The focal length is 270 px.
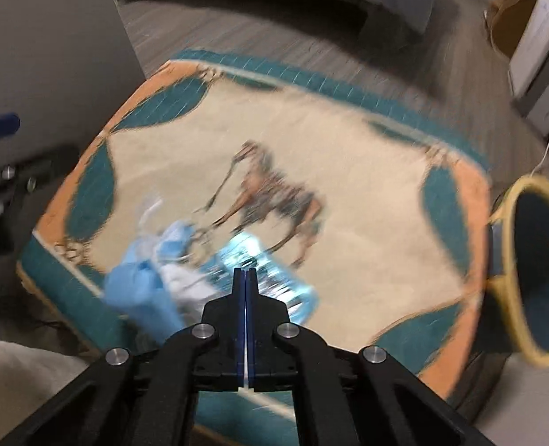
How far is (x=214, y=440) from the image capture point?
17.5 centimetres

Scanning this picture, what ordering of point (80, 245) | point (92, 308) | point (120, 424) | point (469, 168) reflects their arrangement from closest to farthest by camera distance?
1. point (120, 424)
2. point (92, 308)
3. point (80, 245)
4. point (469, 168)

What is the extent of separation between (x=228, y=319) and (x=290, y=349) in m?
0.03

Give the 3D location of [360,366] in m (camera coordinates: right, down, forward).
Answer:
(0.026, 0.041, 0.068)

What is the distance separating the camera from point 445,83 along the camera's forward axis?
710 millimetres

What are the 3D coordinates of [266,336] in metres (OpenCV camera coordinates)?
(-0.002, 0.036, 0.081)

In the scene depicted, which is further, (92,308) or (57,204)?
(57,204)

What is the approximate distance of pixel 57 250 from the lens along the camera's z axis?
0.24 metres

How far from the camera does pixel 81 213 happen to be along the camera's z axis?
0.26 m

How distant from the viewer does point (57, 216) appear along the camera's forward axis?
0.25m

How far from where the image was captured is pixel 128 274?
177 millimetres

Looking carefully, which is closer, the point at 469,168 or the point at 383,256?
the point at 383,256

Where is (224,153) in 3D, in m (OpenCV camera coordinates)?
(-0.055, -0.078, 0.294)

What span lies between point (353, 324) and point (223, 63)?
36.8 centimetres

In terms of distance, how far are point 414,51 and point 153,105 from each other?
961 millimetres

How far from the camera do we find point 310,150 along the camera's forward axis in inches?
11.60

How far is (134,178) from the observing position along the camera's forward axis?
0.28 m

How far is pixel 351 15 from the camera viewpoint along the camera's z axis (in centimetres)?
84.5

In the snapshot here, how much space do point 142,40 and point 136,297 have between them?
3.498ft

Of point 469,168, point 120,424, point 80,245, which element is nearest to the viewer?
point 120,424

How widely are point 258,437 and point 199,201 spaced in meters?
0.23

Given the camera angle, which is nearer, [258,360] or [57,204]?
[258,360]

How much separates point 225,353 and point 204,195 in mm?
220
